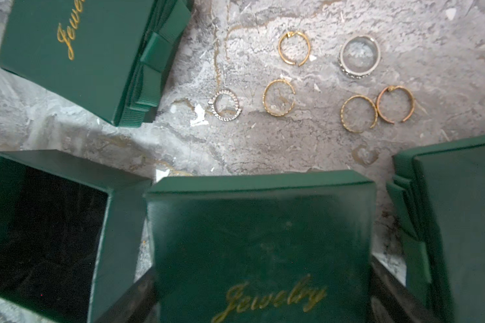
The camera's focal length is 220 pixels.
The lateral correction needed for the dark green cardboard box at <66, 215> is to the left.
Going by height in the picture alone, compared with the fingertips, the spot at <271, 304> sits lower.
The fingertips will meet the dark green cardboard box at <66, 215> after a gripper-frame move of 5.6 inches to the left, 0.9 inches down and 2.0 inches forward.
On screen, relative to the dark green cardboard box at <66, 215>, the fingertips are lower.
